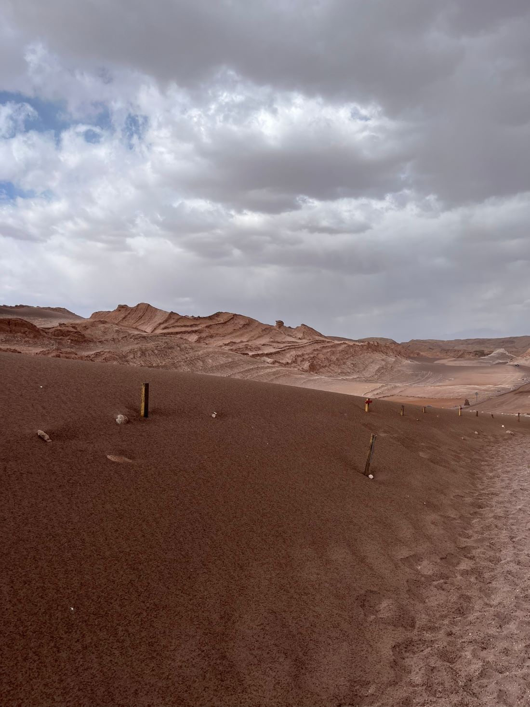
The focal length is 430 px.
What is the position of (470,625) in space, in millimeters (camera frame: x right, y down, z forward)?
(2921, 3854, 6148)

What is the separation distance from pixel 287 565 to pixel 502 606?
3371mm

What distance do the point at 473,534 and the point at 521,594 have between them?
2.63 metres

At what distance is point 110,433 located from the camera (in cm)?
910

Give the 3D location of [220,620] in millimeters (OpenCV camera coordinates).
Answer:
(-540, 3231, 5258)

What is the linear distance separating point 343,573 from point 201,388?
8431mm

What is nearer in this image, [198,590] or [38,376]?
[198,590]

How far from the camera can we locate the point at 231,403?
1355 cm

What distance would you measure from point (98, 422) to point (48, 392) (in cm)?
190

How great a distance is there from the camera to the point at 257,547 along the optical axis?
6887 millimetres

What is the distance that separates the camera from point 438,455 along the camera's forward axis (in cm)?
1559

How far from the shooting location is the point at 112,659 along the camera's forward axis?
4.39 metres

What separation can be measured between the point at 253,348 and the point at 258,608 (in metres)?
56.7

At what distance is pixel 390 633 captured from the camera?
5746 mm

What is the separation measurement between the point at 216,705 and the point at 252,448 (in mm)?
6503

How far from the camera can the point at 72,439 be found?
8.38 m

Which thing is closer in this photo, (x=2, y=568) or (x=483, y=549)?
(x=2, y=568)

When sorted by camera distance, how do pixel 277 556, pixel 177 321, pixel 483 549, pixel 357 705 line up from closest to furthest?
1. pixel 357 705
2. pixel 277 556
3. pixel 483 549
4. pixel 177 321

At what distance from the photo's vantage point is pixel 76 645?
4.43 meters

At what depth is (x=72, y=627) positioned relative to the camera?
4.59m

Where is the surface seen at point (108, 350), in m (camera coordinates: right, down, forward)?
(-15.78, -0.34, 43.75)

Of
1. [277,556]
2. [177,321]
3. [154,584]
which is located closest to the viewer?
[154,584]

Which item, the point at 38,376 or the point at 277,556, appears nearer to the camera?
the point at 277,556
